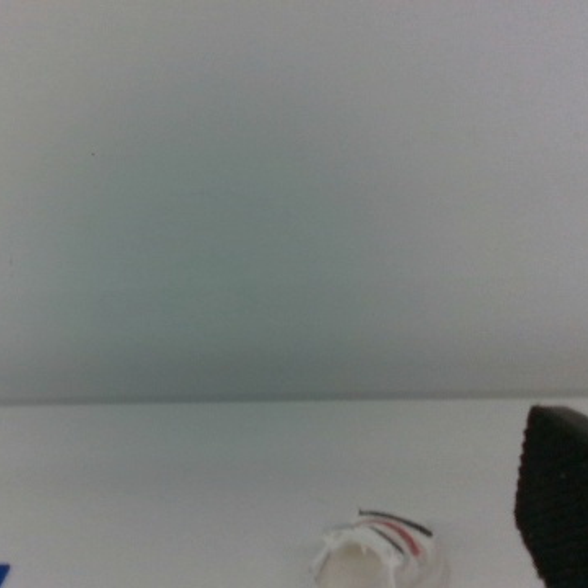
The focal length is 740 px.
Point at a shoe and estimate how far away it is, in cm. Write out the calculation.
Location: (379, 554)
Opposite edges: (322, 549), (438, 549)
Size in the image = 438 - 322 = 116 px
Physical size: about 6.0 cm
Depth = focal length * physical size / size in the image = 740 * 6.0 / 116 = 38.3 cm
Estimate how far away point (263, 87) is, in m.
0.595
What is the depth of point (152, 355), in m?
0.691
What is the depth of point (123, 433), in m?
0.579
